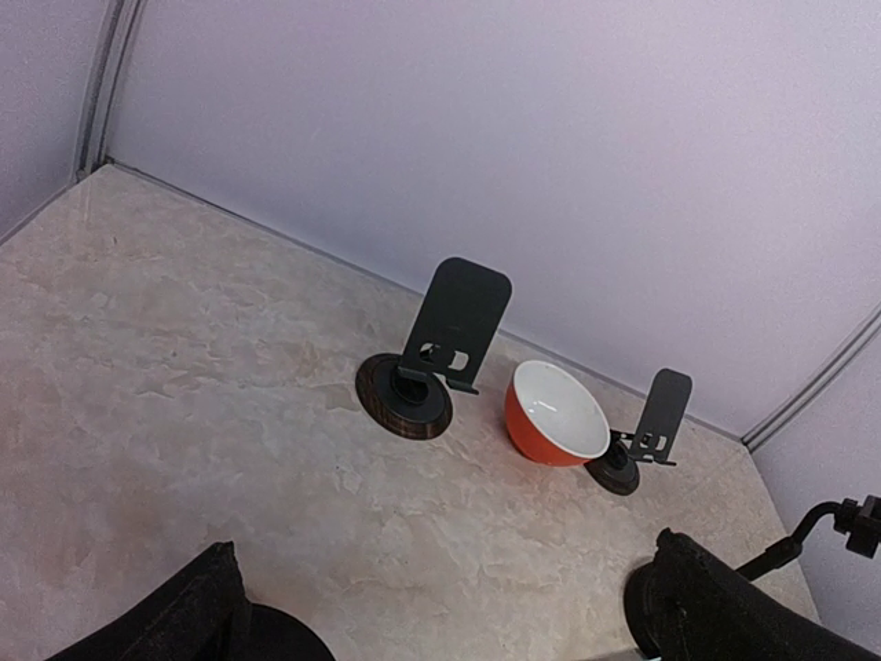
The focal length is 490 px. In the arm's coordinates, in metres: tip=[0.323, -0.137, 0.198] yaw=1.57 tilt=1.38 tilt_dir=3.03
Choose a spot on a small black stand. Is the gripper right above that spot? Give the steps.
Small black stand: at (402, 393)
Where the gripper would land: below the image
Error right in the image ≈ 0.067 m
Error up in the image ≈ 0.243 m
Image right, in the arm's axes = (cos(yaw), sin(yaw)) = (cos(1.57), sin(1.57)) = (0.001, 1.000)
Image up, in the arm's axes = (-sin(yaw), cos(yaw)) = (-1.000, 0.001)
Move = error right * image right + error up * image up = 0.067 * (0.001, 1.000) + 0.243 * (-1.000, 0.001) = (-0.243, 0.067) m
Target = tip + move = (0.323, -0.137) + (-0.243, 0.067) = (0.080, -0.070) m
Length of the move = sqrt((-0.243)^2 + 0.067^2) = 0.252 m
Lined up (within 0.02 m)? 0.252 >= 0.02, so no
